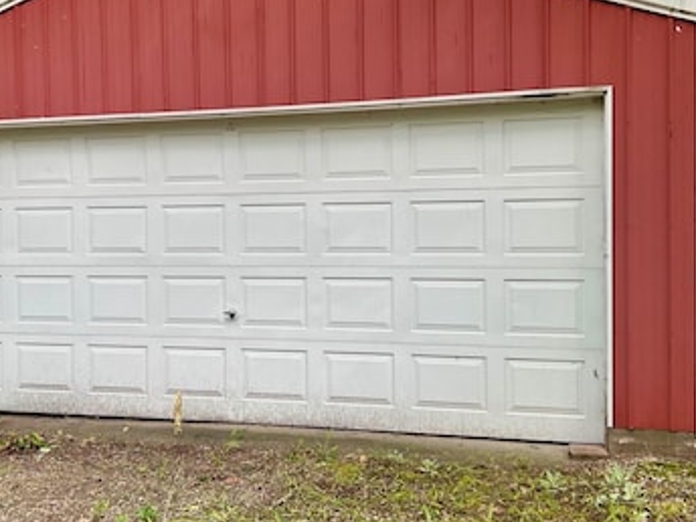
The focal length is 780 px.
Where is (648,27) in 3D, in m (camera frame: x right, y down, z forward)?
(1.60, -1.26, 4.32)

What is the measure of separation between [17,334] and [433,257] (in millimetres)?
2909

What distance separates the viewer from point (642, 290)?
443cm

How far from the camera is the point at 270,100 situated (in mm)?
4784

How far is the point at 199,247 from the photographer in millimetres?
5063

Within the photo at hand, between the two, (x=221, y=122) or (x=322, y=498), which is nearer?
(x=322, y=498)

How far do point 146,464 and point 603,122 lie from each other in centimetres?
319

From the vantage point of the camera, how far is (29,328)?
529cm

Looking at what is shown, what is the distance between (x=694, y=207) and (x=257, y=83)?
8.41 ft

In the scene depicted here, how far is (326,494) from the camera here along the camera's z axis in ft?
12.9

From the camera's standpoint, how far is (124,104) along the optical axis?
4.94m

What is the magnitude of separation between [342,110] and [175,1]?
1.30m

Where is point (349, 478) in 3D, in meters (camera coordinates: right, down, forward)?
(0.00, 1.13, 4.16)

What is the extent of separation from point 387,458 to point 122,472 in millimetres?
1467

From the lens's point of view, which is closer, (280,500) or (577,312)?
(280,500)

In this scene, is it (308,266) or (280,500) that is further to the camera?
(308,266)

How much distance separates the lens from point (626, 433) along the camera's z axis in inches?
177

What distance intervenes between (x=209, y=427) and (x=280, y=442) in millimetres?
549

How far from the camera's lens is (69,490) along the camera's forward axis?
3.96 meters

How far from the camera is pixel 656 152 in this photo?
14.3 ft

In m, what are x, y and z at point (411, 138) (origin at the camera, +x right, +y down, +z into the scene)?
(0.38, -0.74, 4.77)
